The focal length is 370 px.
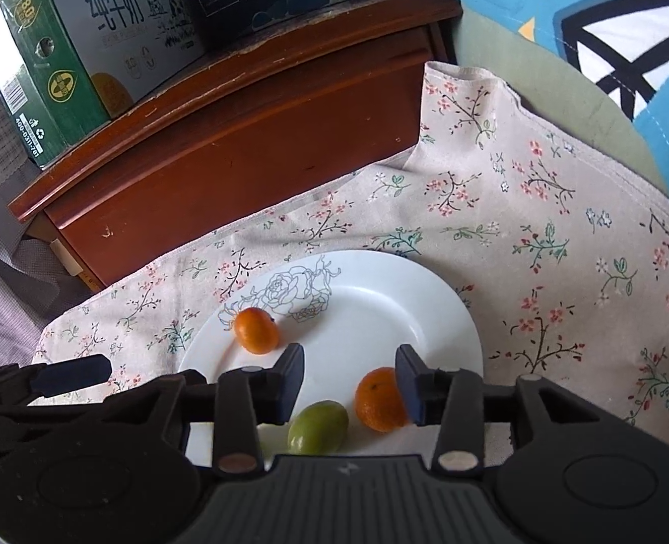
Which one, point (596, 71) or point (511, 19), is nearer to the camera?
point (596, 71)

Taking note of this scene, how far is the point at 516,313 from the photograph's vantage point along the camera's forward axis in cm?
21.5

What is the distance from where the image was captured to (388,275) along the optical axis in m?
0.261

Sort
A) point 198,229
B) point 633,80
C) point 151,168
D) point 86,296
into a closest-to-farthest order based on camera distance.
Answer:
1. point 633,80
2. point 151,168
3. point 198,229
4. point 86,296

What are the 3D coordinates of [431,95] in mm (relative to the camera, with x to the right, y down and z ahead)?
(79, -144, 274)

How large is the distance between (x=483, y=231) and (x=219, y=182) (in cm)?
24.5

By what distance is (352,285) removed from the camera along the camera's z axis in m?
0.271

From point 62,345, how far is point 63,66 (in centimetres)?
32.0

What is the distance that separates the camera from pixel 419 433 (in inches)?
7.00

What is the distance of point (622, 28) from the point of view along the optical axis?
10.1 centimetres

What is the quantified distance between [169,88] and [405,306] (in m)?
0.254

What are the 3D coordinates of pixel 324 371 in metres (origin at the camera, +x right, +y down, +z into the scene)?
(-0.006, 0.063, 0.232)

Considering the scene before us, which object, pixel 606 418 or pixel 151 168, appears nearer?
pixel 606 418

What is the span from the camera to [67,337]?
376 millimetres

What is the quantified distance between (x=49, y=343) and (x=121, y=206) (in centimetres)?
22.2

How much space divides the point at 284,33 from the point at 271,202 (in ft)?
0.560

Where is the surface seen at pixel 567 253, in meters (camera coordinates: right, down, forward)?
(0.156, -0.012, 0.217)

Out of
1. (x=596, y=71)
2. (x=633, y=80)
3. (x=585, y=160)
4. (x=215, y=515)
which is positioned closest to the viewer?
(x=215, y=515)

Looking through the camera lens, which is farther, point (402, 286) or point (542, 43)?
point (402, 286)

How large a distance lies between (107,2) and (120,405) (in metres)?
0.404

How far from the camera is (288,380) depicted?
0.359ft

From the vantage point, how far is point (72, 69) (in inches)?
9.07

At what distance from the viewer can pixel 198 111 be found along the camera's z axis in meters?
0.291
